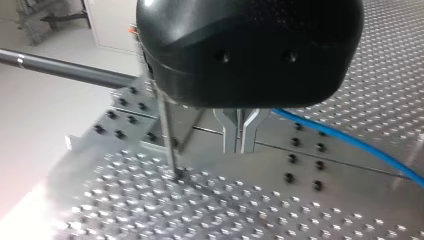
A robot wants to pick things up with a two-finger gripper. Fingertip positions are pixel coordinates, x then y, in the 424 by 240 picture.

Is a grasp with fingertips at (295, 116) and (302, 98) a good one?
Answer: No

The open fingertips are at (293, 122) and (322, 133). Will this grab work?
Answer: No

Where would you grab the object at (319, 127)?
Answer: [[331, 151], [363, 133]]

